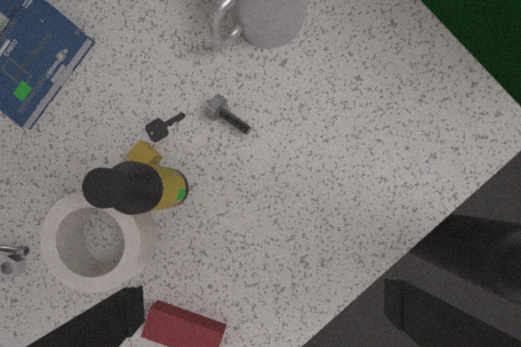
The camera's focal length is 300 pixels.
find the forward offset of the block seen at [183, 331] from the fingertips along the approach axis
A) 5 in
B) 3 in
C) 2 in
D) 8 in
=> D)
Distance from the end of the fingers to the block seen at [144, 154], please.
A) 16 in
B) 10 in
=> B)
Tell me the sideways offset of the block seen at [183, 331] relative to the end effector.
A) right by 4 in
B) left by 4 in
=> B)
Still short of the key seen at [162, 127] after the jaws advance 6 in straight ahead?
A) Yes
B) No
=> A)
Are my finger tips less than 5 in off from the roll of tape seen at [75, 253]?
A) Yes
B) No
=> B)
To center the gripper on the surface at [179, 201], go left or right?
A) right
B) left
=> B)
